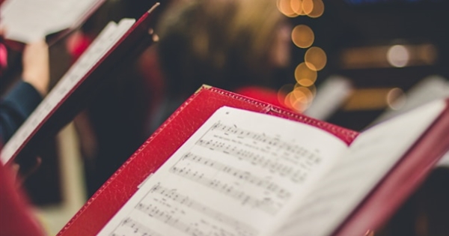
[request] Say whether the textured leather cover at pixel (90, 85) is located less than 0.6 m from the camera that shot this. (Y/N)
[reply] N
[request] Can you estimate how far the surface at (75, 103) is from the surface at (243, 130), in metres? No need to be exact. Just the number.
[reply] 0.3
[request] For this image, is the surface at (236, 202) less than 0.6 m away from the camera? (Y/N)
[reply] N
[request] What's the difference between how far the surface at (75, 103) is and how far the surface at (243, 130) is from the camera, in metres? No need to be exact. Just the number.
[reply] 0.2
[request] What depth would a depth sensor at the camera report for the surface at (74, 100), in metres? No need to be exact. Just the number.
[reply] 1.3
